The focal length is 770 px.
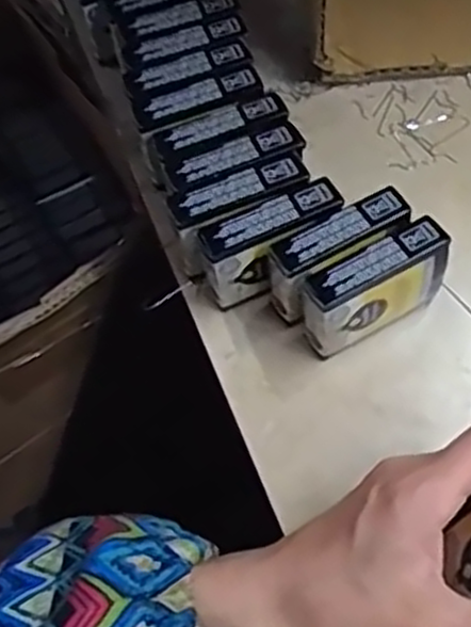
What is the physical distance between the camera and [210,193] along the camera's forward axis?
1.265ft

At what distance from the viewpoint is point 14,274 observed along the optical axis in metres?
0.709

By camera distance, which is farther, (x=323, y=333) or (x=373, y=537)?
(x=323, y=333)

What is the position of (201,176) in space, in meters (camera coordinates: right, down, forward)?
(-0.017, -0.070, 0.390)

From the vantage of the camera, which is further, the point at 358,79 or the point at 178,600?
the point at 358,79

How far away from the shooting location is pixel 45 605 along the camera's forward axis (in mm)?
322

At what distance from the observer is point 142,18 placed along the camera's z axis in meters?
0.443

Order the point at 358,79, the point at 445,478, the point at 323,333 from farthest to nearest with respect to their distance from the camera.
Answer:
the point at 358,79
the point at 323,333
the point at 445,478

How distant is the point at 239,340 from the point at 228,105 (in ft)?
0.416

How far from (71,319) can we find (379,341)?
210 mm

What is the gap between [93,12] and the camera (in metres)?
0.458

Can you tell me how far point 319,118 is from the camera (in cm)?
47.0

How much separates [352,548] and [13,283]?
0.485m

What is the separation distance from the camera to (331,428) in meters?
0.386

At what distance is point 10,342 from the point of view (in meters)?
0.481

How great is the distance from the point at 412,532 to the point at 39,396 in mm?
334

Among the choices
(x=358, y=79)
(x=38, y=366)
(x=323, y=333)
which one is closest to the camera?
(x=323, y=333)

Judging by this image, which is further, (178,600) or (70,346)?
(70,346)

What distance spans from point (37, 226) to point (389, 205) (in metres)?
0.430

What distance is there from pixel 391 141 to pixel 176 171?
14.6 cm

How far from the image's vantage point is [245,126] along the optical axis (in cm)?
40.4

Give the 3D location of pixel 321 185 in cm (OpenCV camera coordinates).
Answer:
(4.3, -6.4, 38.5)

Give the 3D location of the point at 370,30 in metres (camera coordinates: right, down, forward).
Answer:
(0.088, -0.185, 0.496)
